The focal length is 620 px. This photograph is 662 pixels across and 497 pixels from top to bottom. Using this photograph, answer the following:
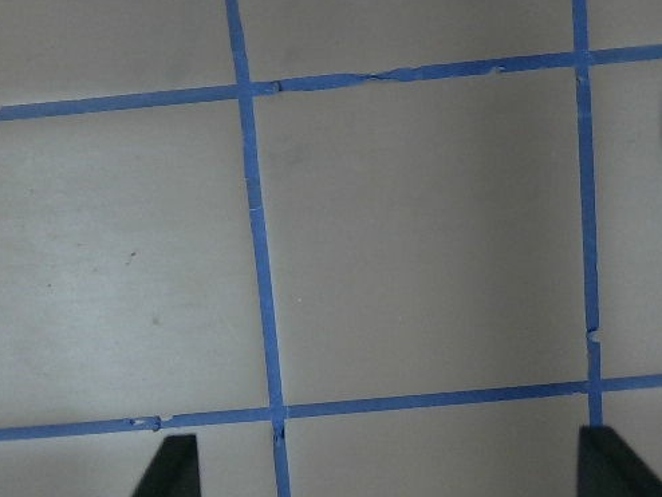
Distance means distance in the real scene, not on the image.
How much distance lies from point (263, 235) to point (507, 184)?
181 mm

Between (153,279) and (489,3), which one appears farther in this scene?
(153,279)

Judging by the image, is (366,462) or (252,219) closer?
(252,219)

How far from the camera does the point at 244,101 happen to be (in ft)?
1.45

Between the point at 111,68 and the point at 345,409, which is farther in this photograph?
the point at 345,409

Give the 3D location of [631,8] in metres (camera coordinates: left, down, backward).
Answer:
(-0.209, -0.167, -0.424)

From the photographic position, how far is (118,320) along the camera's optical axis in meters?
0.47

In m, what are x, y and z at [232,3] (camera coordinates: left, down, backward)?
(0.069, -0.172, -0.429)

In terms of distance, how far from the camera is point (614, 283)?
45.7cm

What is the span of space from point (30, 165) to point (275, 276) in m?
0.20

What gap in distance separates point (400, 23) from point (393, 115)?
2.52 inches

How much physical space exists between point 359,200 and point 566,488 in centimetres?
27.3

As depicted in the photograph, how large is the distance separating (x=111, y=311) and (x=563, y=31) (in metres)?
0.38

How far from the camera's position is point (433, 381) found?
0.47 meters

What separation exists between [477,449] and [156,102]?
0.35 m

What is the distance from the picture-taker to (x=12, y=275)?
46.5cm

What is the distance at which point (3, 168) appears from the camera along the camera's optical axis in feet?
1.48

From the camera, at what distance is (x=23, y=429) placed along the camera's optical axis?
485mm

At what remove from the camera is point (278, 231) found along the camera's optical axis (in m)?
0.46

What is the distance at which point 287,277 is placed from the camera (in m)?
0.46

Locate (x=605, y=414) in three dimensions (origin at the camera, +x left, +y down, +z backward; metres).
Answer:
(-0.207, 0.125, -0.474)
